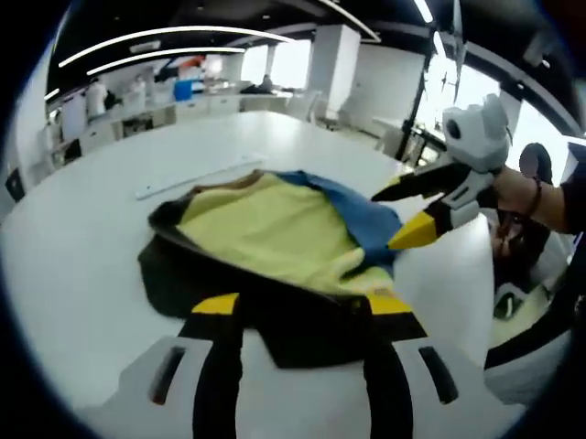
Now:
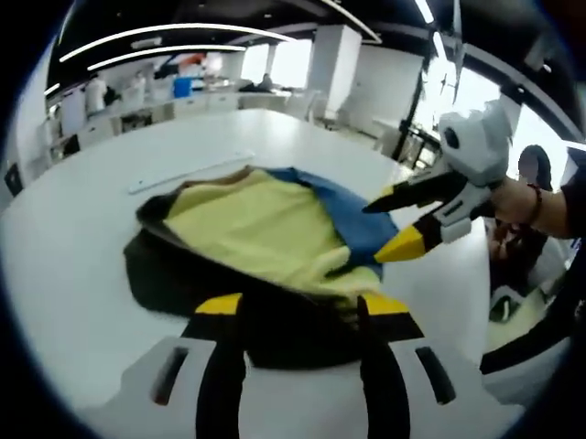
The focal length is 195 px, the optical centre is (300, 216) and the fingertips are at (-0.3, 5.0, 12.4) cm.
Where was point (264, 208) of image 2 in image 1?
[274, 212]
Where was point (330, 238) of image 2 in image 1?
[343, 240]
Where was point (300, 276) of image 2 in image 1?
[319, 279]
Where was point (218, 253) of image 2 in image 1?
[235, 258]
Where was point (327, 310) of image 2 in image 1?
[345, 310]
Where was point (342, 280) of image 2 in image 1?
[358, 280]
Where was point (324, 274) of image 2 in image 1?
[341, 276]
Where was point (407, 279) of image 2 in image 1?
[414, 278]
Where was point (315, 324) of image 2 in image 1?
[331, 324]
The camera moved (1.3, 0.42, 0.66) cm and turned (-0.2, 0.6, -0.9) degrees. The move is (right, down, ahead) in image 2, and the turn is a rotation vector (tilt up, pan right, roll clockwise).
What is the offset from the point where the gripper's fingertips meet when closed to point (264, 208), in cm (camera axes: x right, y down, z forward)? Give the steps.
Match in image 1: (274, 212)
Lens distortion: small
Corrected for the turn = (274, 212) rotated by (0.2, -0.6, 0.9) degrees = (272, 211)
Parallax in x = 272 - 264 = 8 px, too small to triangulate
Depth ~ 27.4 cm
Right of the camera = (x - centre x) * depth / focal length = (264 - 300) * 27.4 / 195 = -5.1 cm
Down from the camera = (y - centre y) * depth / focal length = (208 - 216) * 27.4 / 195 = -1.1 cm
From the fingertips = (right, down, depth) - fingertips = (-5.1, -1.1, 27.4) - (-0.3, 5.0, 12.4) = (-4.8, -6.1, 15.0) cm
Between the fingers? no
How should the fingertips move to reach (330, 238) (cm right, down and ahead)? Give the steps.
Match in image 1: (343, 240)
Lens distortion: small
Corrected for the turn = (343, 240) rotated by (0.2, -0.6, 0.9) degrees = (340, 240)
Parallax in x = 340 - 330 = 10 px
Pixels from centre = 340 - 300 = 40 px
Depth = (focal length * move right - pixels from centre * move ahead) / parallax = (195 * 1.3 - 40 * 0.66) / 10 = (253.5 - 26.4) / 10 = 227.1 / 10 = 22.7 cm
Right of the camera = (x - centre x) * depth / focal length = (330 - 300) * 22.7 / 195 = 3.5 cm
Down from the camera = (y - centre y) * depth / focal length = (238 - 216) * 22.7 / 195 = 2.6 cm
From the fingertips = (right, down, depth) - fingertips = (3.5, 2.6, 22.7) - (-0.3, 5.0, 12.4) = (3.8, -2.4, 10.3) cm
Between the fingers? no
